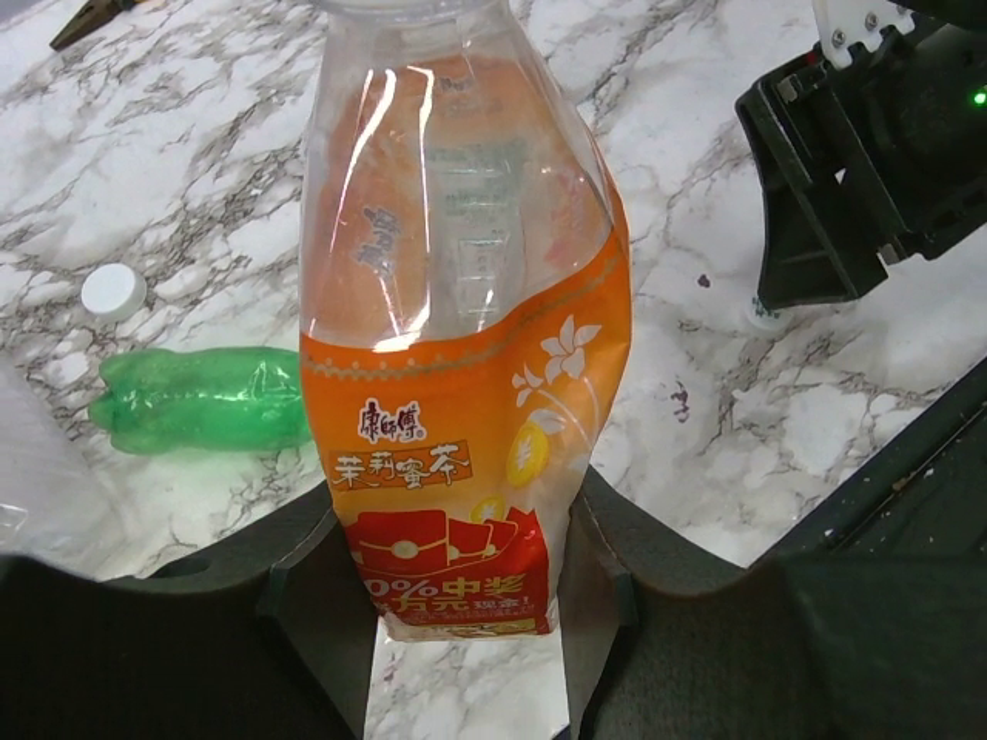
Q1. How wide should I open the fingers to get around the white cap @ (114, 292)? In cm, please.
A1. 3.8

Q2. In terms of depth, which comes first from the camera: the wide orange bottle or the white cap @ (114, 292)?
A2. wide orange bottle

